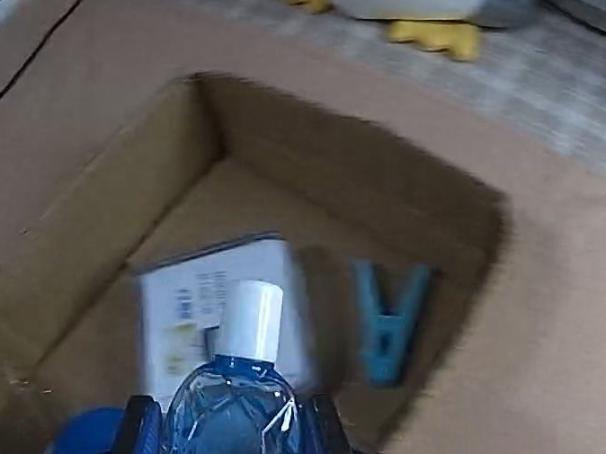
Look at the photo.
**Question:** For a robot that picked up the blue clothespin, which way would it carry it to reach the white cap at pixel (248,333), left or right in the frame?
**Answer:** left

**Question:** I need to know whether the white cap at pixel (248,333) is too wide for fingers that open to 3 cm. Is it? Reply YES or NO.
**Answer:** NO

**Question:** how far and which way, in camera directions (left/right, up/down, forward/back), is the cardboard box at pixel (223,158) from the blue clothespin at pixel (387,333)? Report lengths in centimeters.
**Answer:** left by 6.6, up by 8.5, forward by 8.2

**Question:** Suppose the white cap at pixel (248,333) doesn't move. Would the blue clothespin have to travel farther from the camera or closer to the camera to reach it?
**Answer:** closer

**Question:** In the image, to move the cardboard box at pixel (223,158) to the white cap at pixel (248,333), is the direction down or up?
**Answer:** down

